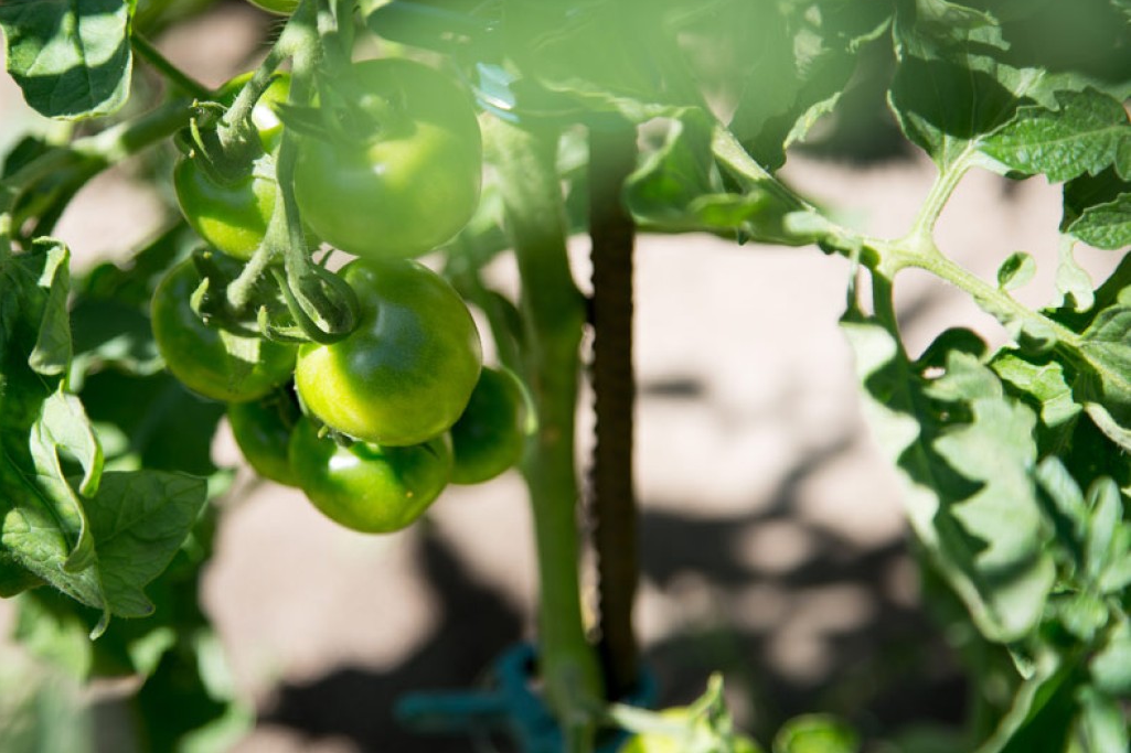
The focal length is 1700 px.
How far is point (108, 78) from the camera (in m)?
0.498
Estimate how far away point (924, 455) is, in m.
0.454
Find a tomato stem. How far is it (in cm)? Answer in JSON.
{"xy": [553, 410], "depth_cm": 66.8}
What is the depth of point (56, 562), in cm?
49.0
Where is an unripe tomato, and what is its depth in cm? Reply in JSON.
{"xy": [394, 165], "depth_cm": 47.2}
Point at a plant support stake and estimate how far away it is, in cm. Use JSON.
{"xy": [615, 400], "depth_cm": 66.1}
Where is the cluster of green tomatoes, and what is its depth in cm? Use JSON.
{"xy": [405, 313], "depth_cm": 50.6}
